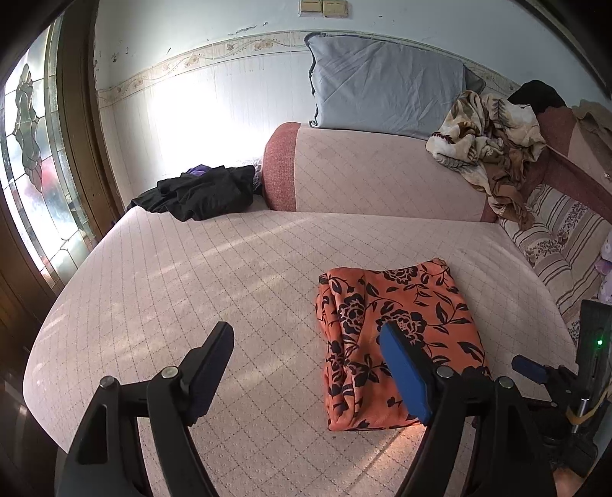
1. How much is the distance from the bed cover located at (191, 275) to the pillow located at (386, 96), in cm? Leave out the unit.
93.5
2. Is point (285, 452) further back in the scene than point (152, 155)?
Nope.
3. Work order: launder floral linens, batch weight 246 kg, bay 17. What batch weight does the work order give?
The work order gives a batch weight of 246 kg.
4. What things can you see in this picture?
There is a pale quilted bed or sofa with a folded orange floral cloth, a dark bundle of fabric, a grey-blue pillow, a crumpled patterned cloth, striped fabric, a stained-glass panel and black gripper parts.
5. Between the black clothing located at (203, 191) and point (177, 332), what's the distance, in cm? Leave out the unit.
43.8
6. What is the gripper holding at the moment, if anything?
Nothing, as far as I can see
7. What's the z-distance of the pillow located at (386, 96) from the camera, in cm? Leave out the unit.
72.5
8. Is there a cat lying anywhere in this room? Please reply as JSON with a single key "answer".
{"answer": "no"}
